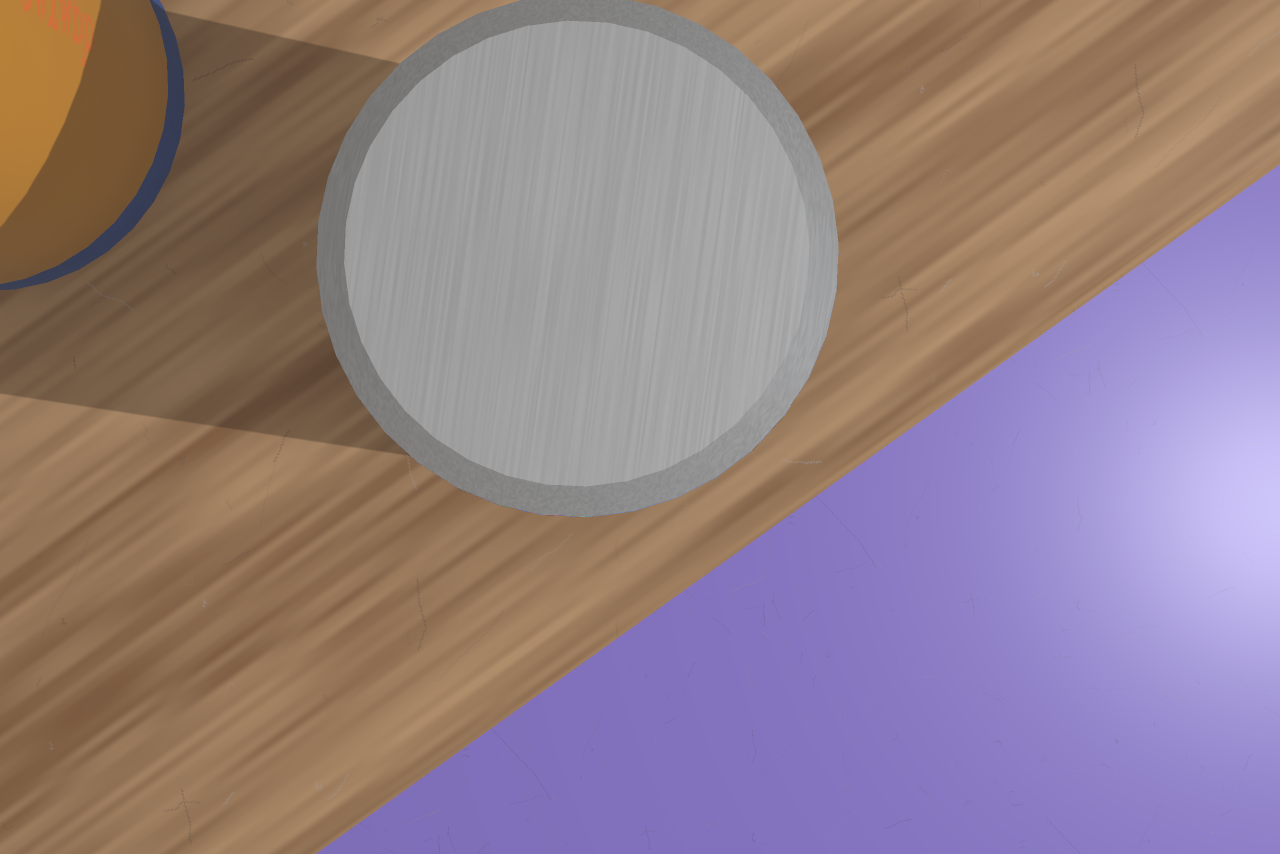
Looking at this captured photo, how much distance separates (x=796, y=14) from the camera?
403mm

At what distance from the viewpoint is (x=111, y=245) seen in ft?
1.31

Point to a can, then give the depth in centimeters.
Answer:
[577, 256], 28.1 centimeters

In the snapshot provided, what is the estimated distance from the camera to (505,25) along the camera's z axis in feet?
0.93

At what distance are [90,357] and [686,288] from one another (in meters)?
0.16

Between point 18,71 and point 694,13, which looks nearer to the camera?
point 18,71

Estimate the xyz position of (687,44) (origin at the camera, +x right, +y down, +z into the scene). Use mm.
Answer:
(6, -48, 281)

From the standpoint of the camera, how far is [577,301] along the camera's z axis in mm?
281

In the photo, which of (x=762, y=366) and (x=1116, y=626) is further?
(x=1116, y=626)

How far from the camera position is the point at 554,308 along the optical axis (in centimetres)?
28.1

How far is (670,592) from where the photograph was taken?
40.5cm

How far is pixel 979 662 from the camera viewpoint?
1.31 metres

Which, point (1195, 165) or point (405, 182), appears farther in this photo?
point (1195, 165)

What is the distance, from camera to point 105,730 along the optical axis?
1.325ft

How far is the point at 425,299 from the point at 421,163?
0.02 metres

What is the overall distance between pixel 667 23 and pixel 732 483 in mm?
136

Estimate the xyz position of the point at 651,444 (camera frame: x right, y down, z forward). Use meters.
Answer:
(0.001, 0.002, 0.282)

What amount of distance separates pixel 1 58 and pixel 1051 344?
106.5 cm
